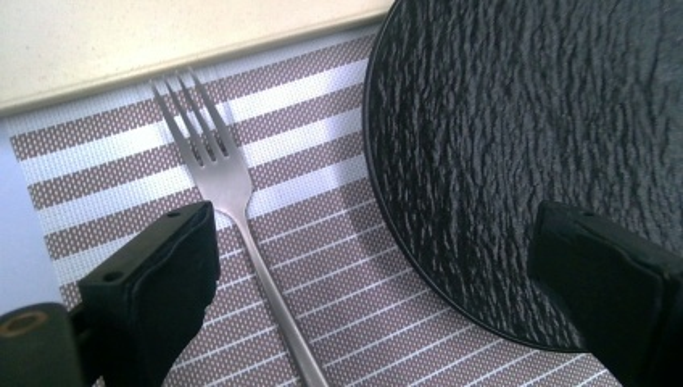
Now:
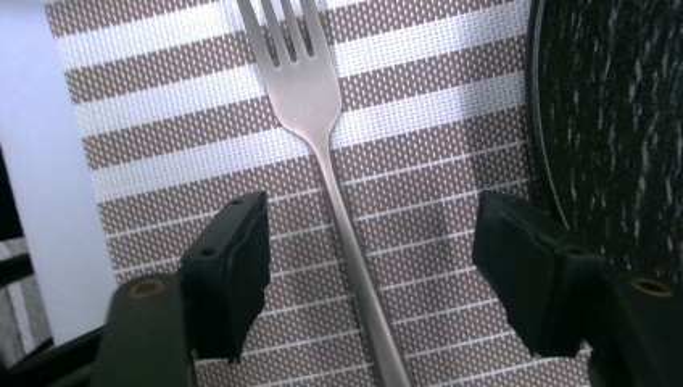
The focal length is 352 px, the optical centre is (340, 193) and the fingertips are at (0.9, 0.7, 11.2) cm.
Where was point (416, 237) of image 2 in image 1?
[318, 274]
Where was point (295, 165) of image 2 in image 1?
[223, 234]
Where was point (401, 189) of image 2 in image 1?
[303, 241]
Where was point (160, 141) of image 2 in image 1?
[113, 229]
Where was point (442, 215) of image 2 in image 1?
[334, 255]
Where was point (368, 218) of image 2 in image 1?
[281, 265]
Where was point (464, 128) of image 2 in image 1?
[340, 192]
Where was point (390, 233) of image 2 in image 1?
[299, 273]
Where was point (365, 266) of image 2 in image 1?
[283, 301]
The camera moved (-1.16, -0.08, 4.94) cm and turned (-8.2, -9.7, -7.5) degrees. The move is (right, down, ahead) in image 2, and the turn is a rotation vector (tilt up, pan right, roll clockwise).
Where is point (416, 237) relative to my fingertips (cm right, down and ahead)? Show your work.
In image 1: (318, 274)
Lens distortion: small
Without the rotation = (318, 274) rotated by (8.2, 9.7, 7.5) degrees = (371, 223)
Parallax in x = 371 - 416 = -45 px
Pixels from centre = 371 - 340 = 31 px
Depth = (focal length × move right - pixels from centre × move ahead) / parallax = (352 × (-1.16) - 31 × 4.94) / (-45) = (-408.32 - 153.14) / (-45) = -561.46 / (-45) = 12.5 cm
Right of the camera = (x - centre x) × depth / focal length = (416 - 340) × 12.5 / 352 = 2.7 cm
Down from the camera = (y - centre y) × depth / focal length = (237 - 193) × 12.5 / 352 = 1.6 cm
Offset = (right, down, depth) - fingertips = (2.7, 1.6, 12.5) - (0.9, 0.7, 11.2) = (1.8, 0.9, 1.3) cm
Between the fingers? maybe
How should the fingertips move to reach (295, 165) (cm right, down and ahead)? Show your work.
In image 1: (223, 234)
Lens distortion: small, but the point shifts too little to triangulate reliably
Depth by eye ≈ 11.9 cm
Right of the camera = (x - centre x) × depth / focal length = (295 - 340) × 11.9 / 352 = -1.5 cm
Down from the camera = (y - centre y) × depth / focal length = (165 - 193) × 11.9 / 352 = -0.9 cm
Offset = (right, down, depth) - fingertips = (-1.5, -0.9, 11.9) - (0.9, 0.7, 11.2) = (-2.4, -1.6, 0.7) cm
Between the fingers? maybe
